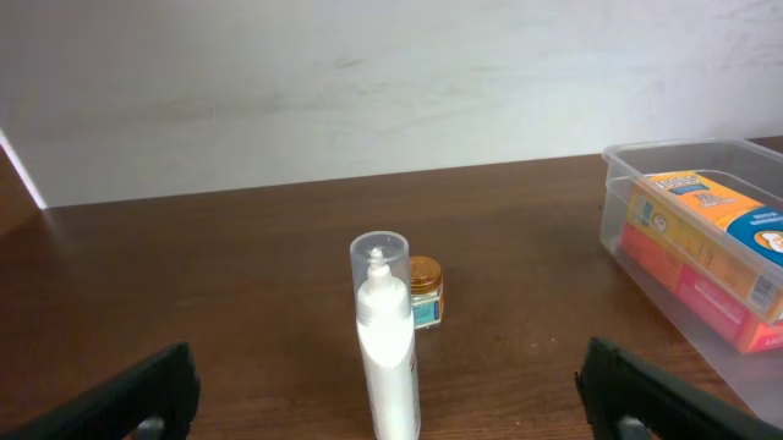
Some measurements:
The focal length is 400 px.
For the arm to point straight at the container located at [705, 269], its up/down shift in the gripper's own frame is 80mm down.
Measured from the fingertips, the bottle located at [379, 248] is 99mm away.
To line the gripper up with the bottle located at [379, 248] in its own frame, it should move 5mm left and 24mm down.
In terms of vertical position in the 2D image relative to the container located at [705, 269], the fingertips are further down.
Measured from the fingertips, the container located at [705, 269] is 285mm away.
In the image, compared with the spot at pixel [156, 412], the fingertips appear higher.
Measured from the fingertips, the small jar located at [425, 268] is 224mm away.
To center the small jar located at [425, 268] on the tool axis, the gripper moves 26mm right and 101mm down.
